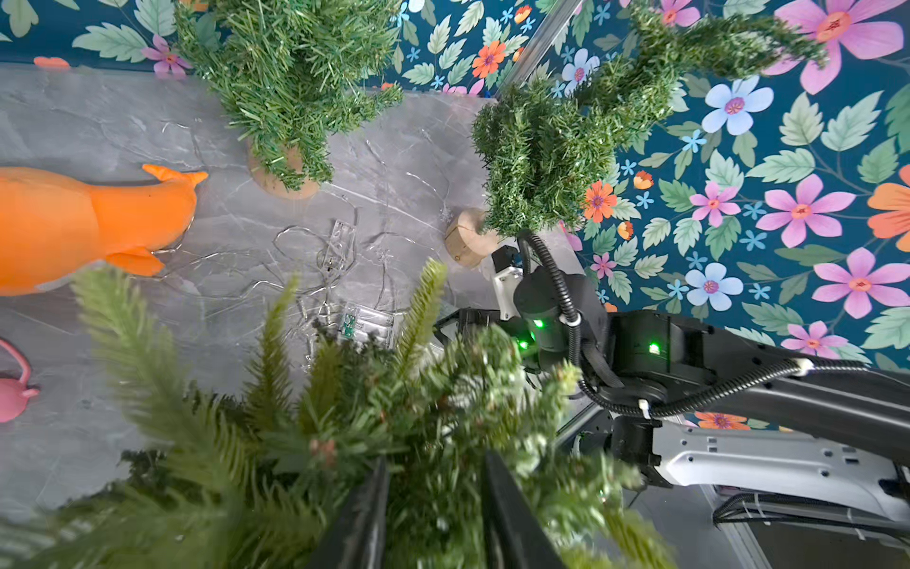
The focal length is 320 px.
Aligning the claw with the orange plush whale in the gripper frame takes 14 in left and 0 in up.
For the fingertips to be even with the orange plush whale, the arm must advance 9 in.
